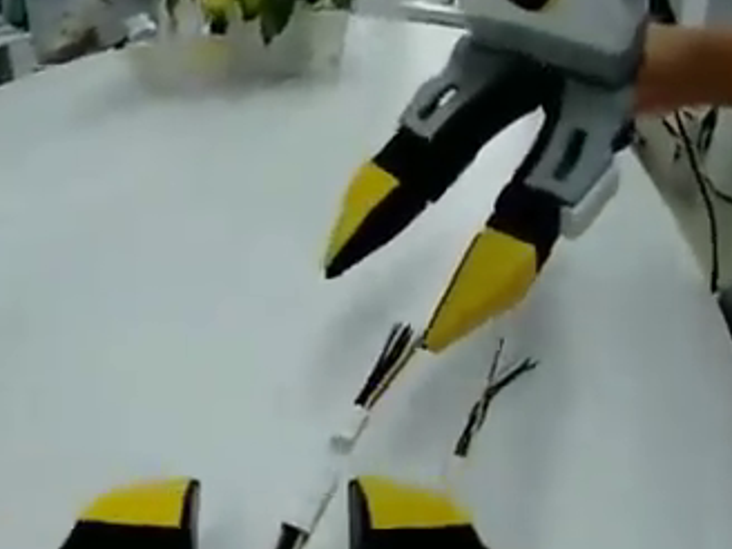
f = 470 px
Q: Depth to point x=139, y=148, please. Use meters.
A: 0.424 m
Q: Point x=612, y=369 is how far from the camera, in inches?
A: 9.0 in
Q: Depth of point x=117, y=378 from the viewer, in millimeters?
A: 194 mm
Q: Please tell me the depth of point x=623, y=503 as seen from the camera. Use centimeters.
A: 16.4 cm
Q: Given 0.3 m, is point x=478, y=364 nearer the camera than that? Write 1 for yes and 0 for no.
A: 1
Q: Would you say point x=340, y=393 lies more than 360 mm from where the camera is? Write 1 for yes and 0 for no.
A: 0
